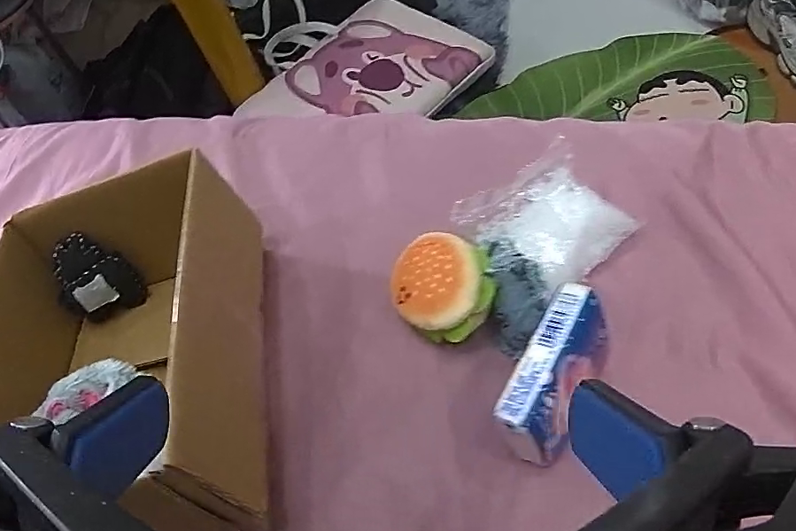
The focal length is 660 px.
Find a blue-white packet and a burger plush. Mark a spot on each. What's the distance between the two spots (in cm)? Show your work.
Blue-white packet: at (545, 370), depth ≈ 26.0 cm
Burger plush: at (440, 292), depth ≈ 31.6 cm
Difference across the image ≈ 4.7 cm
Depth difference = 31.6 − 26.0 = 5.6 cm
Distance = √(difference across the image² + depth difference²) = √(4.7² + 5.6²) = 7.3 cm
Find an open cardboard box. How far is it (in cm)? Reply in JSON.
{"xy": [222, 296], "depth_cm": 32.2}
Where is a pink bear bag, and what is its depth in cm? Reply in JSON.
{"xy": [382, 75], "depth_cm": 105.5}
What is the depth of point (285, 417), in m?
0.34
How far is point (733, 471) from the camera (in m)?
0.07
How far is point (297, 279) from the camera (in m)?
0.39
